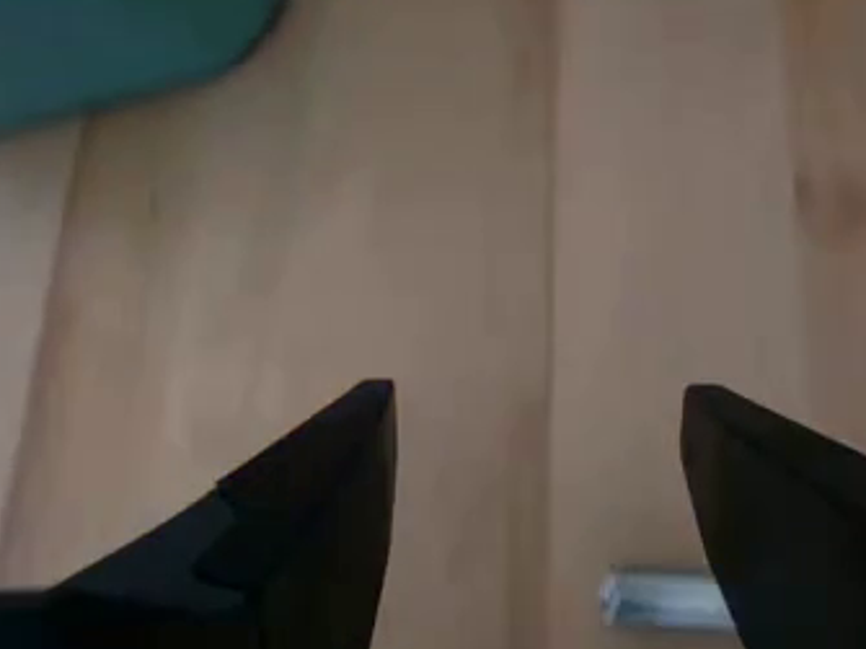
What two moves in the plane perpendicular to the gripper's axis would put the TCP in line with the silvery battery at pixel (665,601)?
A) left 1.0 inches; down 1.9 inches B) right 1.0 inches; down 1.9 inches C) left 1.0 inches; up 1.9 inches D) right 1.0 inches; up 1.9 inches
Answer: B
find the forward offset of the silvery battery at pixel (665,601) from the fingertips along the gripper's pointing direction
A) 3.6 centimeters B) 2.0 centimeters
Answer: B
